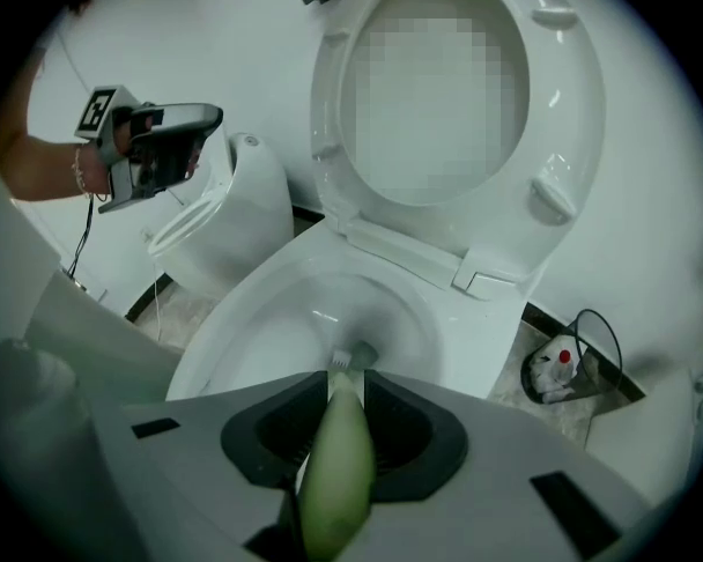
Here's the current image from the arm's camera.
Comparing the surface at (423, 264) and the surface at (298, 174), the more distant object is the surface at (298, 174).
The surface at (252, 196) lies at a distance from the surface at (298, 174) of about 39.9 centimeters.
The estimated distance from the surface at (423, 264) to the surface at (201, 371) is 33.8 centimeters.
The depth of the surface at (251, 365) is 24.6 centimeters.
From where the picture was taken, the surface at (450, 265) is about 19.1 centimeters away.
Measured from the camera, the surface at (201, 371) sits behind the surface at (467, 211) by 2.5 centimeters.
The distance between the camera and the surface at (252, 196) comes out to 54.0 centimeters.
